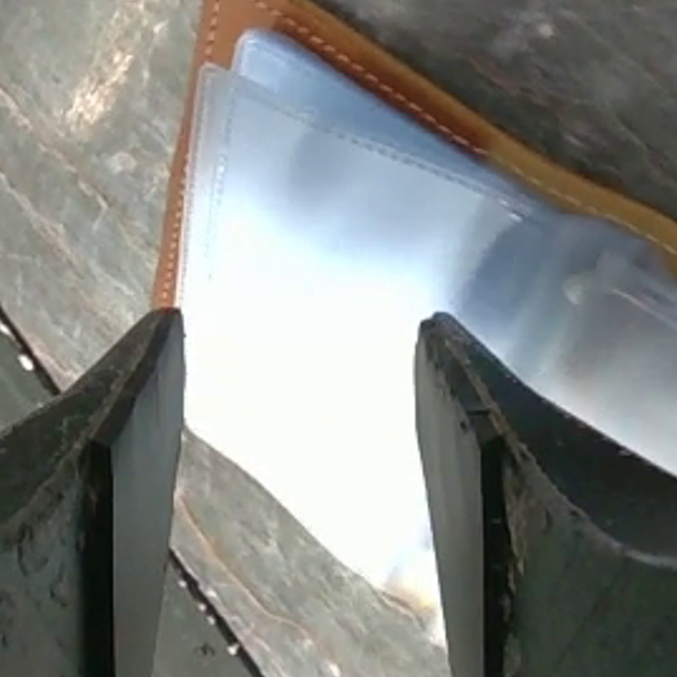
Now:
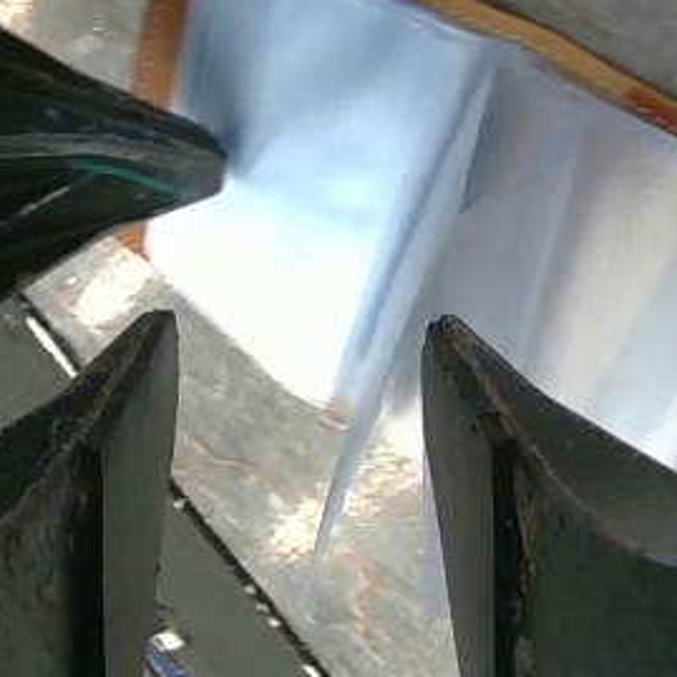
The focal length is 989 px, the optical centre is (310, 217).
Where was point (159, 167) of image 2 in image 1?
moved
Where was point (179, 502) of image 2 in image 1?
[233, 646]
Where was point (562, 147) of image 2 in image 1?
[665, 363]
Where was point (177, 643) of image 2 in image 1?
out of view
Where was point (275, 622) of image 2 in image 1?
out of view
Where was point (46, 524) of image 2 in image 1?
on the gripper
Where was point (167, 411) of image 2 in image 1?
on the gripper
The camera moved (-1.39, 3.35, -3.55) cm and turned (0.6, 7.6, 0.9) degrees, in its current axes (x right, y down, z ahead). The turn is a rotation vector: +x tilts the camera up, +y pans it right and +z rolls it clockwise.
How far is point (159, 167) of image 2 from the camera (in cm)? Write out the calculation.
Match in image 1: it moved, so can't triangulate
Estimated depth ≈ 19.7 cm
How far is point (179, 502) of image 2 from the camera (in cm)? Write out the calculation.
Match in image 1: (233, 646)
Lens distortion: small
Without the rotation = (233, 646) rotated by (-0.6, -7.6, -0.9) degrees = (105, 669)
Parallax in y = 669 − 502 = 167 px
Pixels from centre = 669 − 217 = 452 px
Depth = (focal length × move down − pixels from centre × move ahead) / parallax = (989 × 3.35 − 452 × (-3.55)) / 167 = (3313.15 − (-1604.6)) / 167 = 4917.75 / 167 = 29.4 cm
